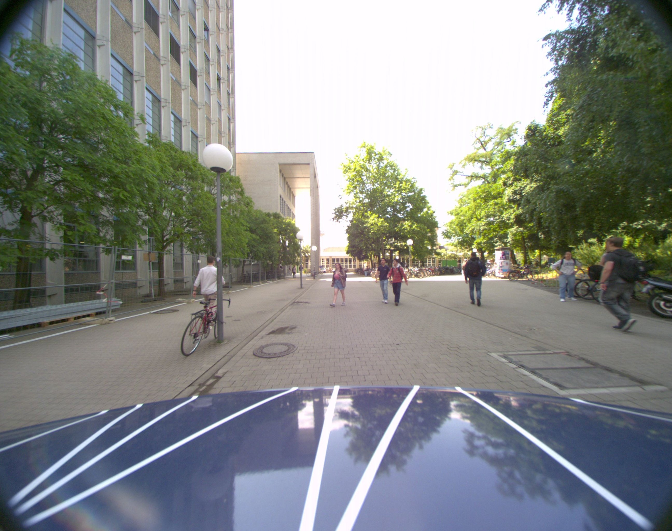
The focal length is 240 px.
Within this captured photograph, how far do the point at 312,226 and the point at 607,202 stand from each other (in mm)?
31083

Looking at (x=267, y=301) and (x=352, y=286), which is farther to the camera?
(x=352, y=286)

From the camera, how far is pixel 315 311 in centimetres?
879

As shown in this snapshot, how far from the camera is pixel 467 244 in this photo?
2035 inches

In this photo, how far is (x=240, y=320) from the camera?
7278 millimetres

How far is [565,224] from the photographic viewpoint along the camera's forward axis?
329 inches

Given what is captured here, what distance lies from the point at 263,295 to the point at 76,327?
7.67 m

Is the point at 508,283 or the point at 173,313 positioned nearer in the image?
the point at 173,313

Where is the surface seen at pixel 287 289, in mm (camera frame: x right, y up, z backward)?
(-3539, -1497, -16720)

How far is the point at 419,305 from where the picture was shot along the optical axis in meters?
8.87

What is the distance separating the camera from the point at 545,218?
28.0 ft

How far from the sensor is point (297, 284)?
20792 millimetres

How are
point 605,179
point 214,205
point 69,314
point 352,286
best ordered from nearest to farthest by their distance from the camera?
point 214,205 → point 69,314 → point 605,179 → point 352,286

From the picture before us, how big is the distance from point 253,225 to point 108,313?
1568 centimetres

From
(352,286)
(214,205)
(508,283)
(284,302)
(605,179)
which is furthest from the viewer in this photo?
(352,286)

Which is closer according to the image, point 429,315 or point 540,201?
point 429,315

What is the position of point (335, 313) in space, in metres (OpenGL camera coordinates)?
(-0.06, -1.54, -8.06)

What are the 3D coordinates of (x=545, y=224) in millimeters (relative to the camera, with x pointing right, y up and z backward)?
(7714, 1628, -8760)

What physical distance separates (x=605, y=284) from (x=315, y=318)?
22.4ft

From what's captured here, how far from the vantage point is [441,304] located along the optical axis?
344 inches

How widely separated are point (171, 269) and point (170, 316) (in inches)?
589

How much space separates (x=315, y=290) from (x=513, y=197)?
1576 centimetres

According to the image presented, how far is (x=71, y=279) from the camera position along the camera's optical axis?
12901 millimetres
